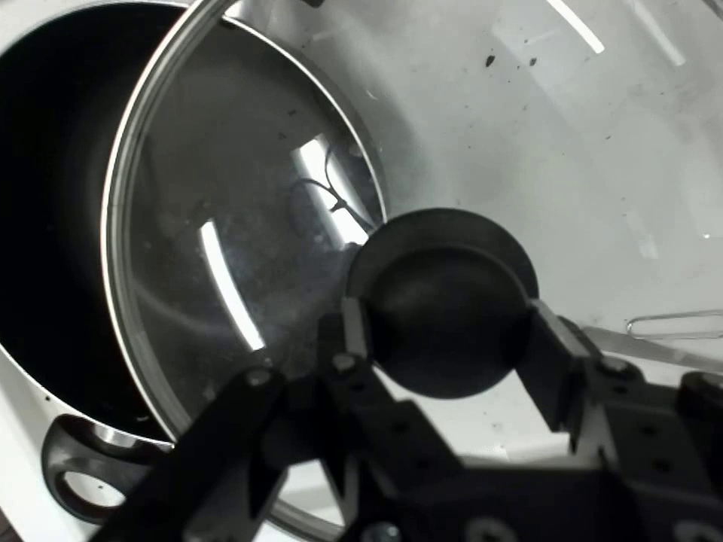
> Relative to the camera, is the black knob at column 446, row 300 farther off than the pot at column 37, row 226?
Nope
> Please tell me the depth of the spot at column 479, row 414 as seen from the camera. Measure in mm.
Approx. 434 mm
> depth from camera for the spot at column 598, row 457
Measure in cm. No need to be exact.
Approx. 11 cm
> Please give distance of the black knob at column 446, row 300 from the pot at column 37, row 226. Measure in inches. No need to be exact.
Approx. 13 in
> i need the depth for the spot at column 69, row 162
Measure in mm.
Approx. 377 mm
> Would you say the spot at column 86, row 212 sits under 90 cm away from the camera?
Yep
